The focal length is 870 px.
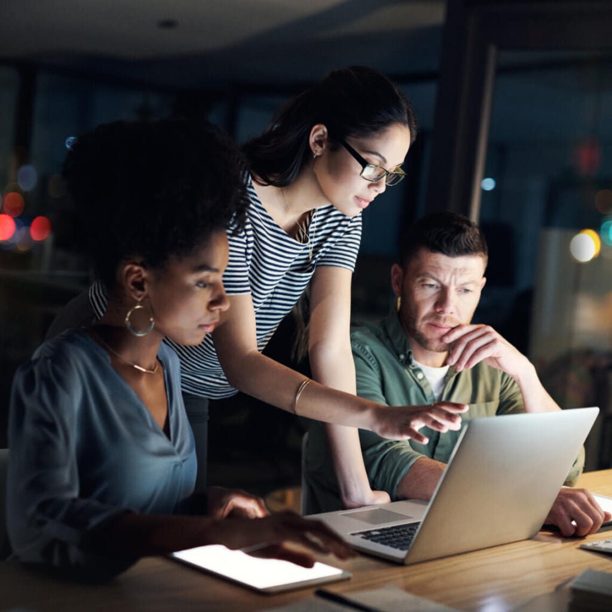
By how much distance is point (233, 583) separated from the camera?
1.15 m

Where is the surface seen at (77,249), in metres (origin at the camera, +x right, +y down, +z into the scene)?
(-1.01, -0.25, 3.86)

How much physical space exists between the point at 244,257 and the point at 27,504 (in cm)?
71

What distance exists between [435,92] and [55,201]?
1.85 meters

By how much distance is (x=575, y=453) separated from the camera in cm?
145

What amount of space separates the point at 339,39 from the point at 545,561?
336cm

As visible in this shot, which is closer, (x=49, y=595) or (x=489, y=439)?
(x=49, y=595)

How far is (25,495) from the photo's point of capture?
1075mm

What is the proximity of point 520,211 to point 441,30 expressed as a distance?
99 centimetres

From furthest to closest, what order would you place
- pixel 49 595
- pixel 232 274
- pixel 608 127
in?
pixel 608 127 > pixel 232 274 > pixel 49 595

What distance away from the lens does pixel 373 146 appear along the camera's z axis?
1.65m

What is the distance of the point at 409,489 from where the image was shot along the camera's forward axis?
173cm

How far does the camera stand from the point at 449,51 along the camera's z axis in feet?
12.2

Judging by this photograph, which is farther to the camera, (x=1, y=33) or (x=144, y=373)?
(x=1, y=33)

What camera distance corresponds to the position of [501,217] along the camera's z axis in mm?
3844

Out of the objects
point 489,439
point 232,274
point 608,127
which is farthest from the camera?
point 608,127

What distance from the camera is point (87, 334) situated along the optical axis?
1.22 metres

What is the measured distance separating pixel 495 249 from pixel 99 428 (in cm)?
297

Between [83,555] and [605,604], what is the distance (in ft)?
2.17

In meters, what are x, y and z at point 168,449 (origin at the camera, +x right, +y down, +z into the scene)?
(-0.20, 0.21, 1.26)

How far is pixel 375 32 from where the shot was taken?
13.7 feet

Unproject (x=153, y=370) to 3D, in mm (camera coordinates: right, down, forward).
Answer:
(-229, 97, 1313)
